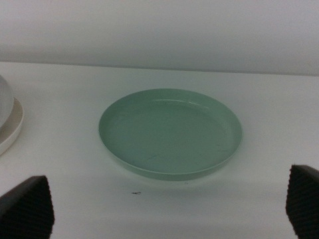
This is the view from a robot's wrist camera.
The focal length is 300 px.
### Report fingertip-to-green bowl @ [171, 133] range. In inches, please. No need to be exact.
12 inches

